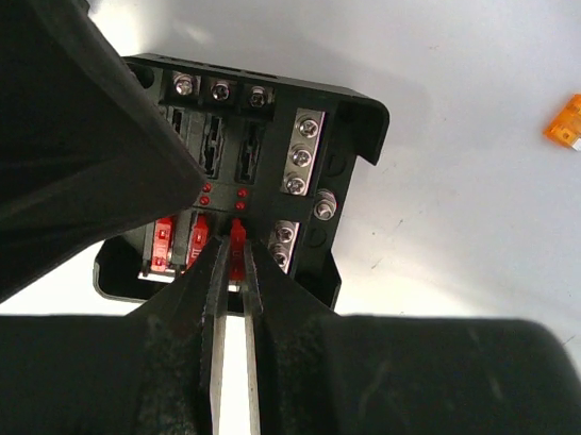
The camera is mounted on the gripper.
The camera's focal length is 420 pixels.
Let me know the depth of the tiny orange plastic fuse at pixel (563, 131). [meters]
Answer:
About 0.166 meters.
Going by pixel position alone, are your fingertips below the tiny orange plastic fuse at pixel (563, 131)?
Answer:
Yes.
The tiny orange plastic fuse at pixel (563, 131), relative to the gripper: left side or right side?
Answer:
Right.
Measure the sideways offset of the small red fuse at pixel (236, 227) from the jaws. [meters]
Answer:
Right 0.003 meters.
